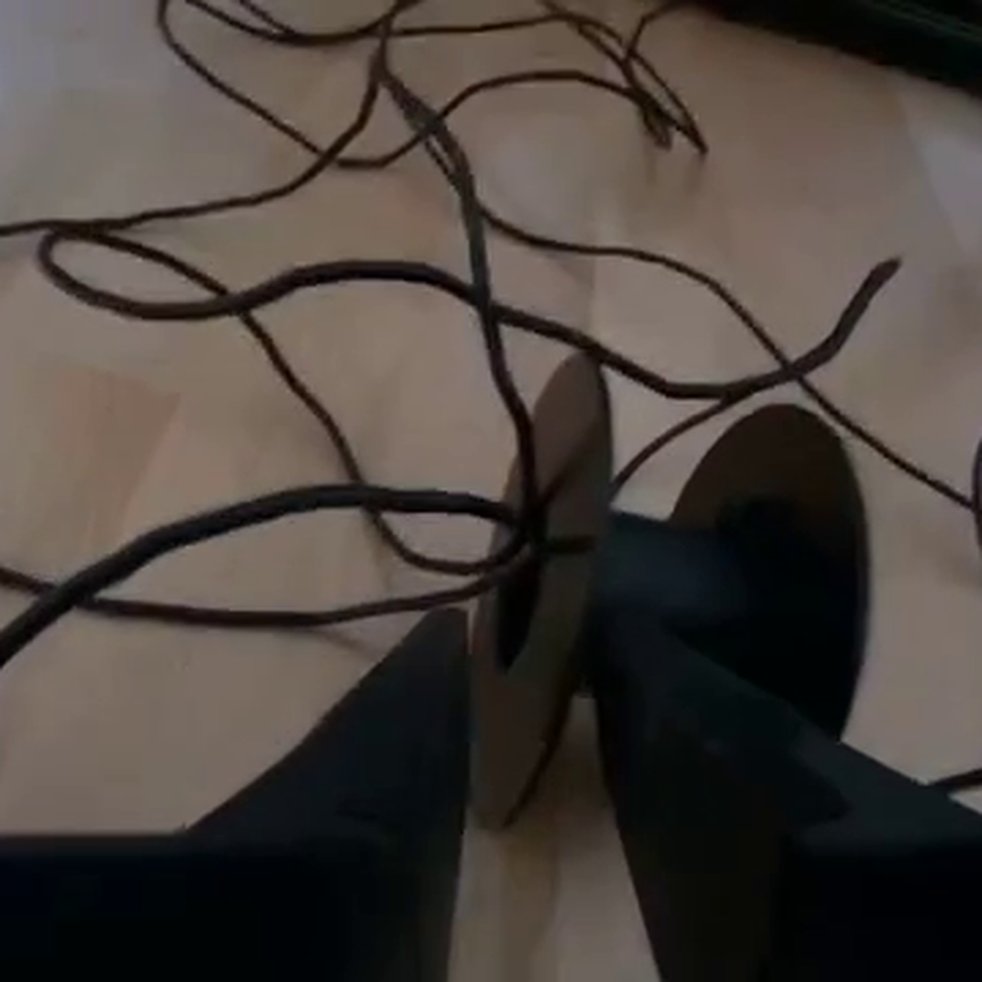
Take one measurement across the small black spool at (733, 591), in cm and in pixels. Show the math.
True size ~ 4.9 cm
Edge pixels: (497, 591), (866, 591)
Apparent size = 866 - 497 = 369 px
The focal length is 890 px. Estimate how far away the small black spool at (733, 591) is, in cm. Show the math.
Distance = focal length * true size / apparent size = 890 * 4.9 / 369 = 11.8 cm
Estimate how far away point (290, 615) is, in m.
0.157
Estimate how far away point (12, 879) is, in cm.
3.5
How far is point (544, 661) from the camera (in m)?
0.113
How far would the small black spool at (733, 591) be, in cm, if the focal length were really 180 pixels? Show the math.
Distance = focal length * true size / apparent size = 180 * 4.9 / 369 = 2.4 cm
